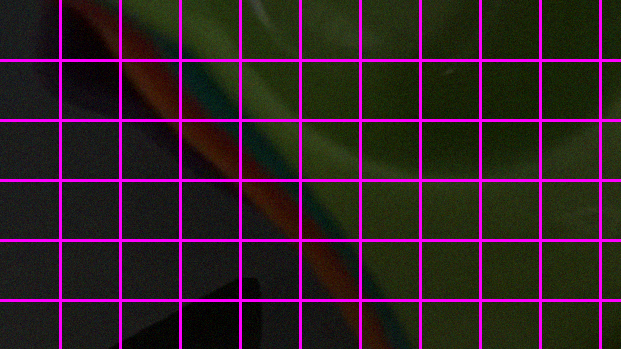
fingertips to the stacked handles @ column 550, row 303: 1.2 inches
